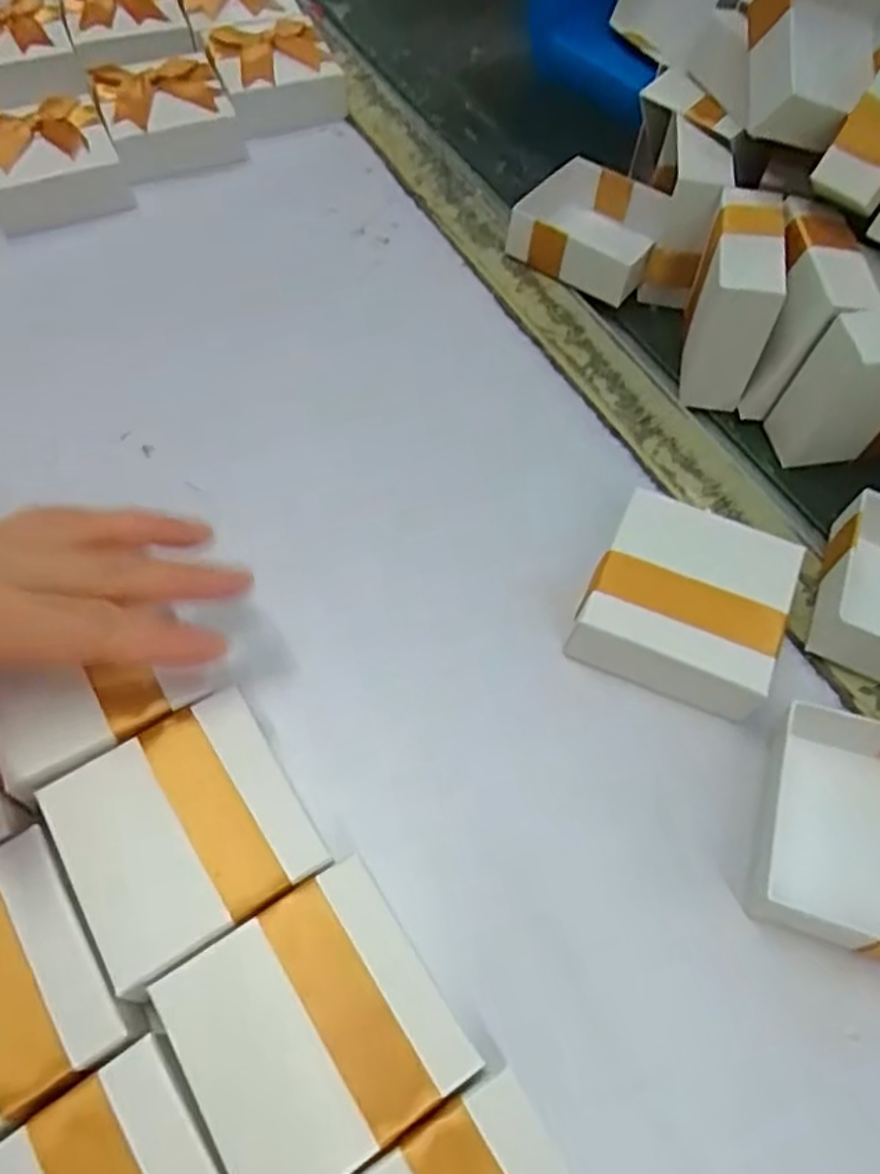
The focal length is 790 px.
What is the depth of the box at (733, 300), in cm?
36.9
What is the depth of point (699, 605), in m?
0.288
